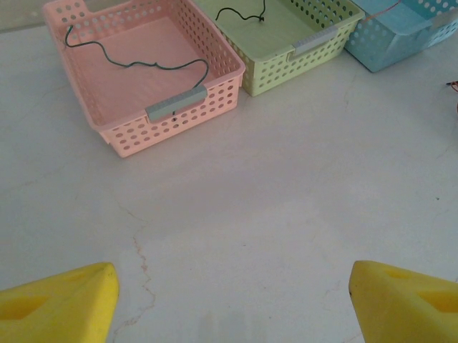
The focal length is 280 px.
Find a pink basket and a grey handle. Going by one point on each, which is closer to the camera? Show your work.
Pink basket: at (156, 30), depth ≈ 52.5 cm
Grey handle: at (156, 111), depth ≈ 33.4 cm
Depths: 33.4 < 52.5
Closer: grey handle
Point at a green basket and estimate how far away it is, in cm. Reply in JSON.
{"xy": [326, 21], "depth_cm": 48.9}
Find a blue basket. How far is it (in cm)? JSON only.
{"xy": [424, 31], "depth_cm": 42.0}
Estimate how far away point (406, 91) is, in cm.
45.7
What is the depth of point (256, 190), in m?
0.38
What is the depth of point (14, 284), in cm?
32.2
